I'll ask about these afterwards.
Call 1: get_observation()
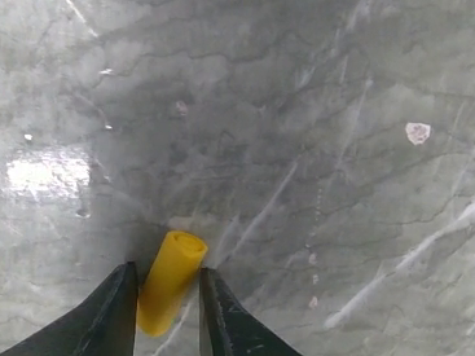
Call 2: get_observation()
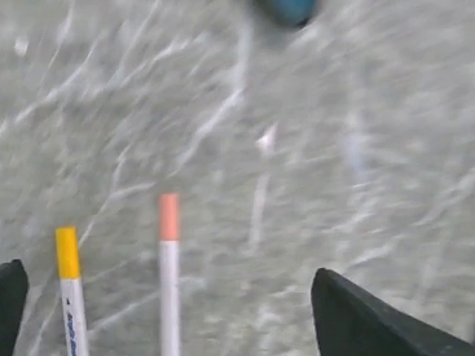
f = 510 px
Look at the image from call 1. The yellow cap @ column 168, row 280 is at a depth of 146 millimeters.
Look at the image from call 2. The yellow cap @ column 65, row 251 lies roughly 166 millimeters from the fingertips.
